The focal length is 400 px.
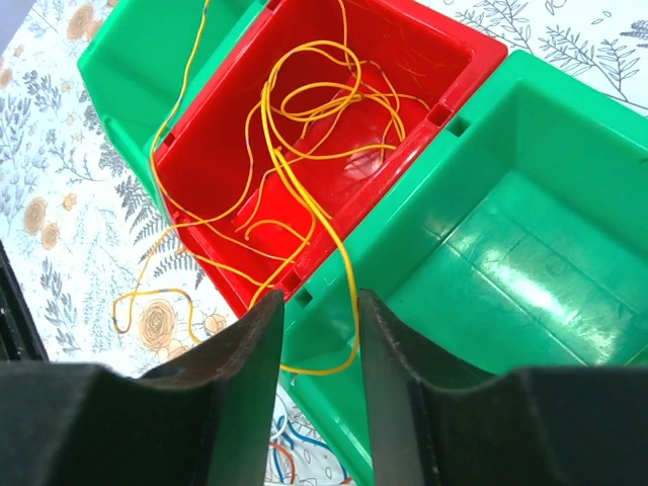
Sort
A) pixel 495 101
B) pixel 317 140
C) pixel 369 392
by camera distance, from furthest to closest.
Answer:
1. pixel 317 140
2. pixel 495 101
3. pixel 369 392

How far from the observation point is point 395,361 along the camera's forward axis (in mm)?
81

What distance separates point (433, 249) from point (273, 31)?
5.54 inches

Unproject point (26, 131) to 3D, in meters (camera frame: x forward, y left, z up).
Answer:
(0.441, 0.333, 0.130)

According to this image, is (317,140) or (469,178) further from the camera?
(317,140)

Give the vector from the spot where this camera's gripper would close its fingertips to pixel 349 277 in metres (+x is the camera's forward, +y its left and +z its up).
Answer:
(0.009, -0.011, 0.007)

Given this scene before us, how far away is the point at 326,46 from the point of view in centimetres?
21.9

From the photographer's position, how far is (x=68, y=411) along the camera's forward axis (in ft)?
0.106

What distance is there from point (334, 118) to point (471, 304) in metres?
0.144

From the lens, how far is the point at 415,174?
0.497 feet

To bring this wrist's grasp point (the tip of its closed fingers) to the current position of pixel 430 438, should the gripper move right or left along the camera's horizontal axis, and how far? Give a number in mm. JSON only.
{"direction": "right", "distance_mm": 16}

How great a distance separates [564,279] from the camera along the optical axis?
189mm

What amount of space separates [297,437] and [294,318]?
0.113 meters

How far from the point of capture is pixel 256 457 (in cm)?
9.4

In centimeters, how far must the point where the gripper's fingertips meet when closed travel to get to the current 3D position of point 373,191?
4.7

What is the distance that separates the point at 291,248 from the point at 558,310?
6.00 inches

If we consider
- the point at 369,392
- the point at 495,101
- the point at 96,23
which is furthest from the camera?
the point at 96,23

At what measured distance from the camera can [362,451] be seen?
174 millimetres

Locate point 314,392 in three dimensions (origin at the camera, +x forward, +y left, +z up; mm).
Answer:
(186, 5, -68)

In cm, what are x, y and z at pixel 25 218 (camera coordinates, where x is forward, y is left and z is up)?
(40.8, 31.0, 3.0)

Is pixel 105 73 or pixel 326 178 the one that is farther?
pixel 105 73

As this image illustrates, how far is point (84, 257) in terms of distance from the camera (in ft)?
1.161

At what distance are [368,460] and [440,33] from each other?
181 mm

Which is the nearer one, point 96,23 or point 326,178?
point 326,178

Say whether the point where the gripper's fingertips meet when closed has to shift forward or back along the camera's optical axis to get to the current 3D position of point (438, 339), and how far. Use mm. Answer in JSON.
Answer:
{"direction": "forward", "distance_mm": 60}

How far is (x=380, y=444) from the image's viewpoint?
99 millimetres

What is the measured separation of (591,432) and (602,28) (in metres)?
0.250
